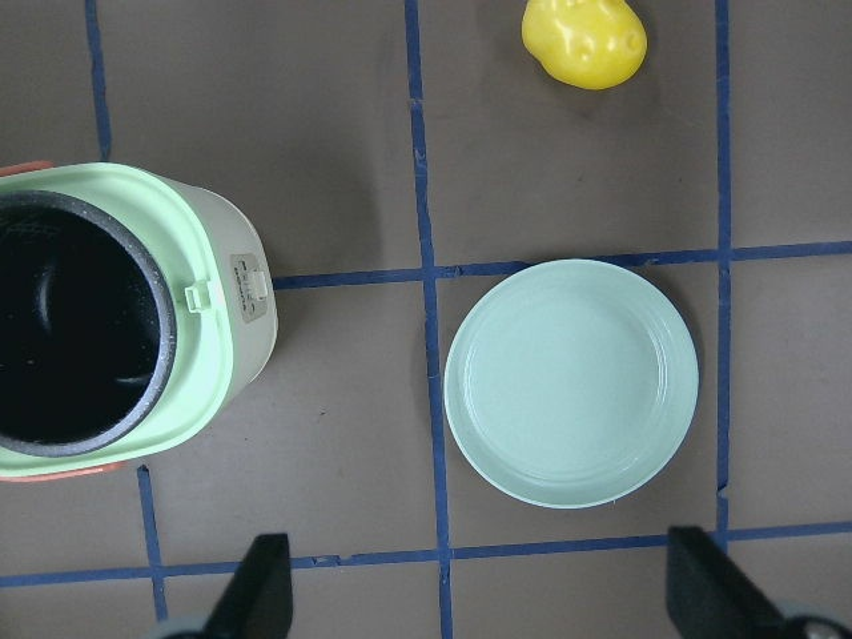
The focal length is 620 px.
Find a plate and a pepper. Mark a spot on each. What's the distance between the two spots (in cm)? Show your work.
Plate: at (573, 380), depth ≈ 50.2 cm
Pepper: at (585, 37), depth ≈ 43.1 cm
Difference in the image plane ≈ 24.8 cm
Depth difference = 50.2 - 43.1 = 7.1 cm
Straight-line distance = √(difference in the image plane² + depth difference²) = √(24.8² + 7.1²) = 25.8 cm
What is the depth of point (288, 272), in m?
0.50
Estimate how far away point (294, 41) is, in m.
0.47
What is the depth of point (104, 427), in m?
0.31
